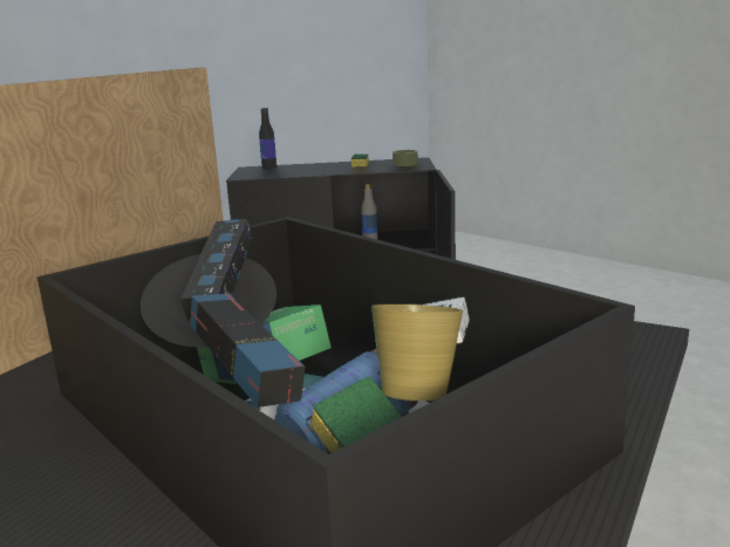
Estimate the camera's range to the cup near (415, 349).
approximately 619 mm
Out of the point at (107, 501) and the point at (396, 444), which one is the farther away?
the point at (107, 501)
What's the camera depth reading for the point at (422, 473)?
approximately 538 mm
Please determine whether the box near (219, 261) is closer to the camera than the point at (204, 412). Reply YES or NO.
NO
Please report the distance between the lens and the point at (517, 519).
approximately 648 mm
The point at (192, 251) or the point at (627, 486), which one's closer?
the point at (627, 486)
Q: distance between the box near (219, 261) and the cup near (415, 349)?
approximately 383 mm
